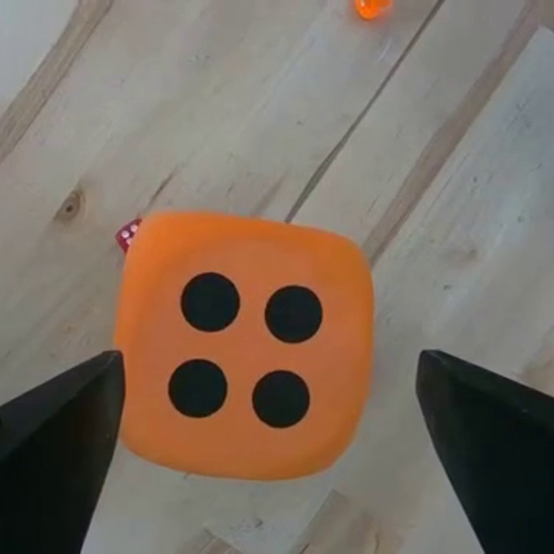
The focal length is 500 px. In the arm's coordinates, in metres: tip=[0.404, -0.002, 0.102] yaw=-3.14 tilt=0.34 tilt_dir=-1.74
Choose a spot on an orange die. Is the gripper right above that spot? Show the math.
Orange die: at (245, 347)
Where the gripper would land: (256, 345)
Gap right in the image ~ -0.003 m
Gap up in the image ~ -0.001 m
Image right, in the arm's axes = (cos(yaw), sin(yaw)) = (cos(-3.14), sin(-3.14)) = (-1.000, -0.002)
Image up, in the arm's axes = (-sin(yaw), cos(yaw)) = (0.002, -1.000)
Move = gap right * image right + gap up * image up = -0.003 * (-1.000, -0.002) + (-0.001) * (0.002, -1.000) = (0.003, 0.001) m
Target = tip + move = (0.404, -0.002) + (0.003, 0.001) = (0.407, -0.001) m
Length of the move = sqrt(0.003**2 + 0.001**2) = 0.003 m
Lined up (within 0.02 m)? 0.003 < 0.02, so yes
